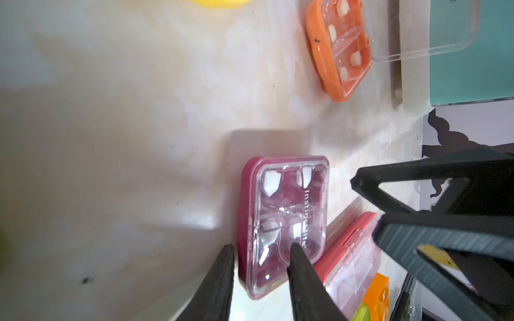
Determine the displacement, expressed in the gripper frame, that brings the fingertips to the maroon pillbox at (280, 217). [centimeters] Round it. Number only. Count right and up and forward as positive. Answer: +1, +1, +2
